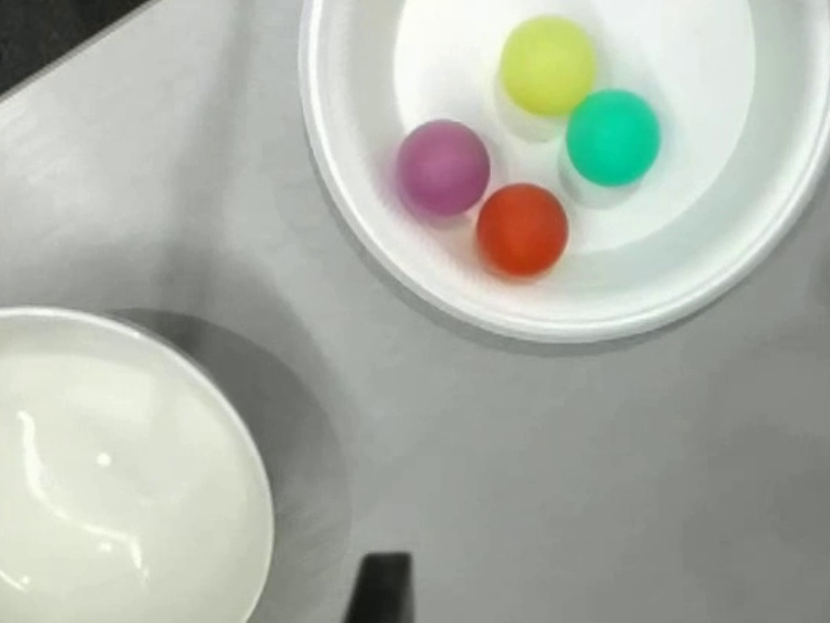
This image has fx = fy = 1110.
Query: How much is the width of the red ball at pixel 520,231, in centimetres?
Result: ~3.9cm
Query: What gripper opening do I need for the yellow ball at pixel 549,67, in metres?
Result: ~0.039m
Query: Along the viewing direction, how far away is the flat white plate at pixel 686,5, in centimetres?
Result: ~46.5cm
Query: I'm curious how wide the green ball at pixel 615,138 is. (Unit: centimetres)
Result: ~3.9cm
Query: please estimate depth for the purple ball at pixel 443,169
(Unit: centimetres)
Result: ~44.6cm
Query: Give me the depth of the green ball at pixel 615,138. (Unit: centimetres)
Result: ~44.8cm
